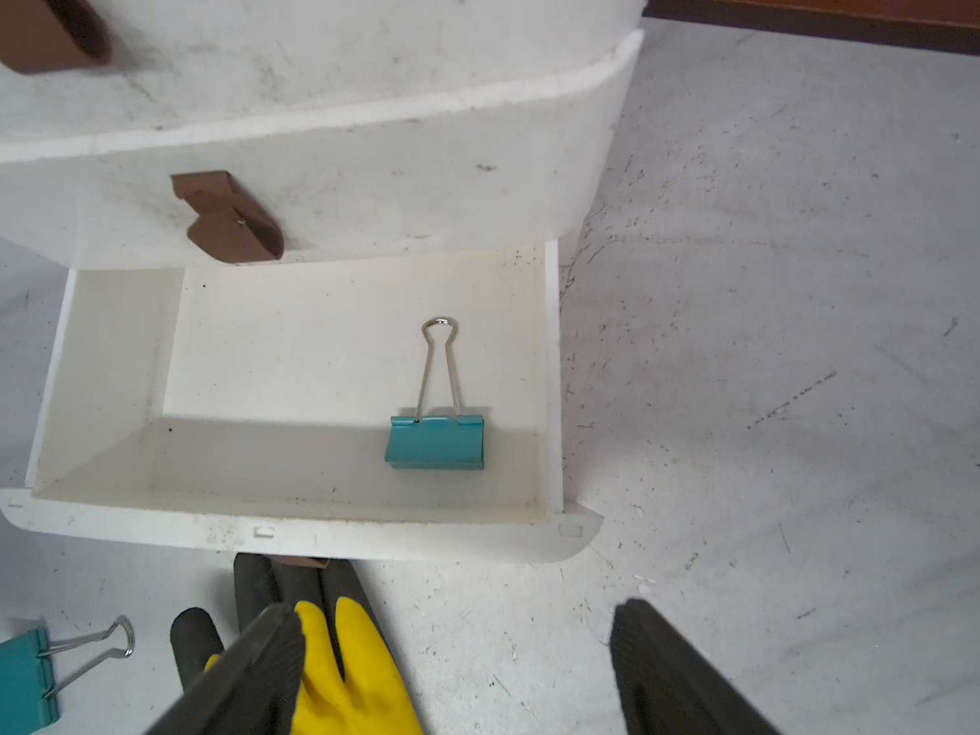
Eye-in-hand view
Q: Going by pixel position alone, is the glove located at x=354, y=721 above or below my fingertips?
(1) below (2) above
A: 1
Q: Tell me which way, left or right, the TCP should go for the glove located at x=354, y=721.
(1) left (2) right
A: 1
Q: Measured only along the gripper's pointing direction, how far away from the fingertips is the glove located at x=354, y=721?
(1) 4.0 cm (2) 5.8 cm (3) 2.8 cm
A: 2
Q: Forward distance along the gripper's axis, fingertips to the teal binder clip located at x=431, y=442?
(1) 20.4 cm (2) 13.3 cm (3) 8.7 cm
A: 2
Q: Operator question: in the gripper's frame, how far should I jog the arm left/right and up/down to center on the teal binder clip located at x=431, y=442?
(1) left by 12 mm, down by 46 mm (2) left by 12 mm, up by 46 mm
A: 1
